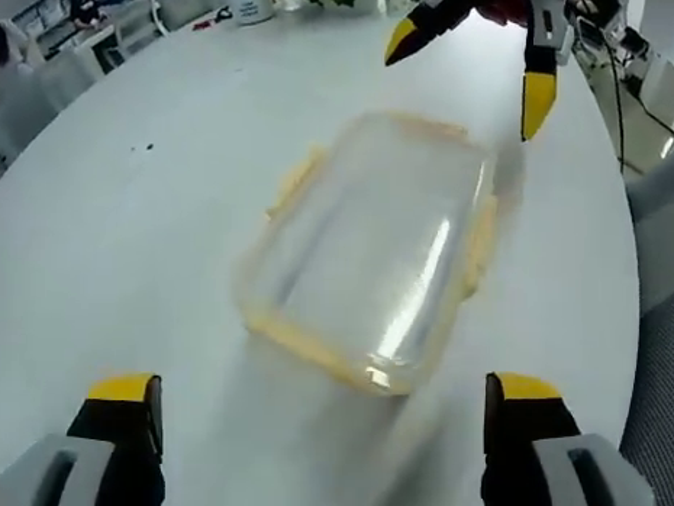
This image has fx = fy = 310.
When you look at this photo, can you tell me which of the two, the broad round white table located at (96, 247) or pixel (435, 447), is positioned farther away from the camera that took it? The broad round white table located at (96, 247).
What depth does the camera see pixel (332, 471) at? 15.2 centimeters.
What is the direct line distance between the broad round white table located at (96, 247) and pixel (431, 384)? 34.1 centimeters.
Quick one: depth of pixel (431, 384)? 17.6 centimeters.
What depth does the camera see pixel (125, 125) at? 39.2 centimeters.
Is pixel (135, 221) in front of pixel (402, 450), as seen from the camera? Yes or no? No.
